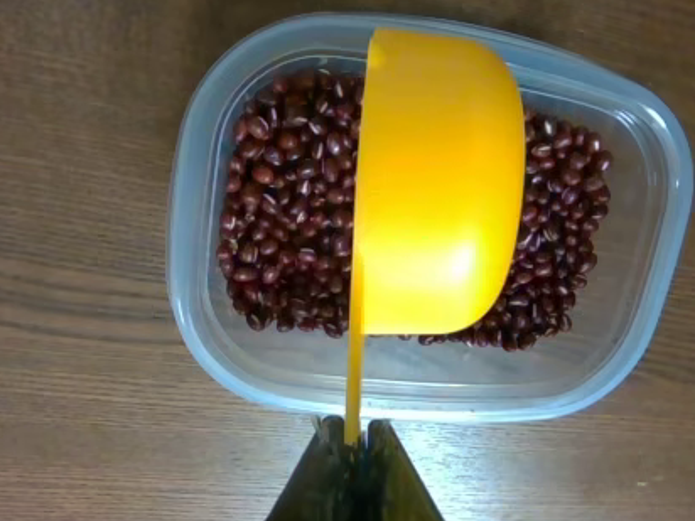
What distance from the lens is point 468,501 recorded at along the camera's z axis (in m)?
0.286

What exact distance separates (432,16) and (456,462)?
211 millimetres

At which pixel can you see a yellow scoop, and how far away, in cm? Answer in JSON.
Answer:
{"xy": [439, 179], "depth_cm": 9.7}

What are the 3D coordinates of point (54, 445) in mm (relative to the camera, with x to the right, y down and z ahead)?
(-125, 79, 238)

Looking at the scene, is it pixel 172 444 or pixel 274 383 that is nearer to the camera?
pixel 274 383

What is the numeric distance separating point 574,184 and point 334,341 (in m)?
0.104

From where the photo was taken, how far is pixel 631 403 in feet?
0.940

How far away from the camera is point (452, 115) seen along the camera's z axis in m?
0.099

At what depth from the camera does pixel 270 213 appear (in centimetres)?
18.2

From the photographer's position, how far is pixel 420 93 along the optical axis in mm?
100

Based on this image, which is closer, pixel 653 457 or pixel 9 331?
pixel 9 331

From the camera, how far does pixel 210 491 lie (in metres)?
0.258

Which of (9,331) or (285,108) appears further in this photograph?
(9,331)

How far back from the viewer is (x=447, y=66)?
0.104 meters

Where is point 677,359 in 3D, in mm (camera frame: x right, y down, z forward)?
(175, 53, 284)

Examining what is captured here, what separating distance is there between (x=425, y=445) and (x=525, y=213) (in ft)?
0.439

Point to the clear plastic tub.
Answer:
(657, 196)

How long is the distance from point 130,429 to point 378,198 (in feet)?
0.641

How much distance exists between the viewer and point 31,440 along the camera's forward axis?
9.29 inches
